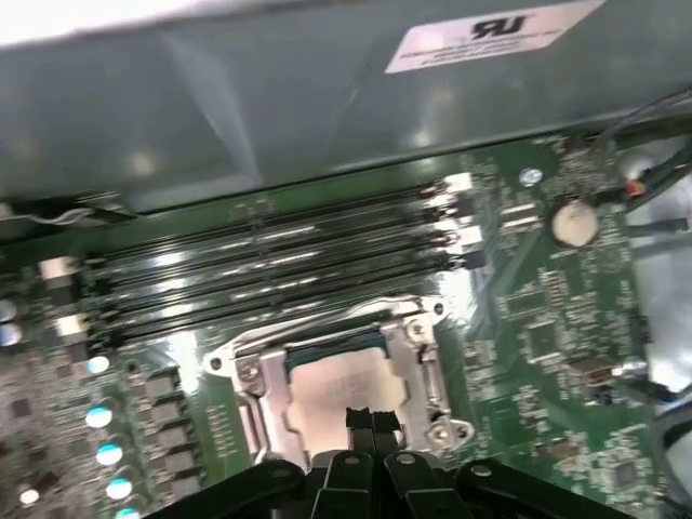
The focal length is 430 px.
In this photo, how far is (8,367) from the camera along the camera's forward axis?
162 millimetres

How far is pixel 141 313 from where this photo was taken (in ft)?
0.546

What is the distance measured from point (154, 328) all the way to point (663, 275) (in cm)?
24.2

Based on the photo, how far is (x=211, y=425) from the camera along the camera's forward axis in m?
0.174

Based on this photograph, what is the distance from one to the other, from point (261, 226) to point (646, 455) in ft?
0.690

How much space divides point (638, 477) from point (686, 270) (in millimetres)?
105

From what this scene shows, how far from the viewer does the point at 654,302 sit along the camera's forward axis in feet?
0.703

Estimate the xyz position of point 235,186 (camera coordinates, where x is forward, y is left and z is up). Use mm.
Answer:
(162, 42, 30)

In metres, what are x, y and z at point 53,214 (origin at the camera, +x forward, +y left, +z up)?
(0.138, 0.095, 0.016)

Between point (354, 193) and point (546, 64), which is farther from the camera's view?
point (354, 193)

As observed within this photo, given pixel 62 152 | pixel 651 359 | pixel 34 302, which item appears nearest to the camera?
pixel 62 152

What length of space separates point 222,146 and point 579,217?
0.508 feet

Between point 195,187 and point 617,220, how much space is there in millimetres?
184

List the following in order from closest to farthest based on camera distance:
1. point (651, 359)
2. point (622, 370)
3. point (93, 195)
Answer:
1. point (93, 195)
2. point (622, 370)
3. point (651, 359)

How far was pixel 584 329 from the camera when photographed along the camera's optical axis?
0.195 metres

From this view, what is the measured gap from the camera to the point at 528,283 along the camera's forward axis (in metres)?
0.190

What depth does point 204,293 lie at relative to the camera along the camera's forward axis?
0.558 ft

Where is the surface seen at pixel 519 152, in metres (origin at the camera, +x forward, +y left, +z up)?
(0.185, -0.076, 0.049)

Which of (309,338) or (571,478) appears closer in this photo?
(309,338)

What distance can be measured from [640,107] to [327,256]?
138mm

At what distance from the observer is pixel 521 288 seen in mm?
189

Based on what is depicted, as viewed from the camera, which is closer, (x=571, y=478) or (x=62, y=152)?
(x=62, y=152)

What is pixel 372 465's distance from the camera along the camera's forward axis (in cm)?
10.7
